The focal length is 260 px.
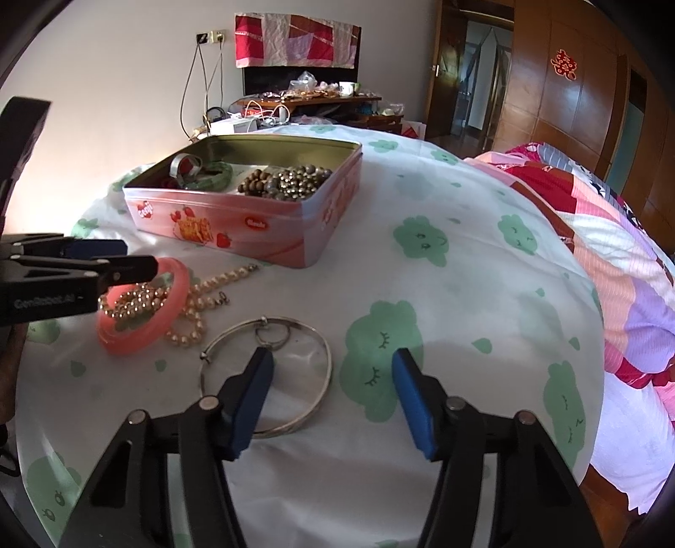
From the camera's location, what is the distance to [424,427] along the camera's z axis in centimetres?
6.8

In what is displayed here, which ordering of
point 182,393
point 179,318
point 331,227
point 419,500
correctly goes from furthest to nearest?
1. point 331,227
2. point 179,318
3. point 182,393
4. point 419,500

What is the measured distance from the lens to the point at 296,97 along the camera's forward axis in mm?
1120

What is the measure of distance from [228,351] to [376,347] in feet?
0.250

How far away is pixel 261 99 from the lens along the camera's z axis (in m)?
1.103

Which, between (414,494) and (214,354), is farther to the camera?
(214,354)

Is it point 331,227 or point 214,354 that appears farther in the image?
point 331,227

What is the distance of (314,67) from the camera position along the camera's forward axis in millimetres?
1180

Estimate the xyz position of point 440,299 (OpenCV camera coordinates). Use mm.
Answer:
(69, 8, 150)

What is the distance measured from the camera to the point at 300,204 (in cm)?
13.6

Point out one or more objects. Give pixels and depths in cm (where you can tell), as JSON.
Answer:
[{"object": "thin silver bangle", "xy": [295, 367]}, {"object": "pink bangle", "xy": [127, 337]}, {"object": "pink tin", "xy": [253, 227], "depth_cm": 15.2}, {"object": "patterned quilt", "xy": [612, 235]}, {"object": "pearl strand", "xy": [198, 303]}]

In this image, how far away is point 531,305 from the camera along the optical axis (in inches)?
5.62

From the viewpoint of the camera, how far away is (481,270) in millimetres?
167

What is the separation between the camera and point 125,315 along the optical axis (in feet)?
0.420

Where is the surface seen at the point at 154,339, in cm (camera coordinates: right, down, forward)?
(-9.2, 2.7, 11.2)

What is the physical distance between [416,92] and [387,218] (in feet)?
9.492

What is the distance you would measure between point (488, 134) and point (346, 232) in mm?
4754

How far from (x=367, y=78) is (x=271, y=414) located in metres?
2.340
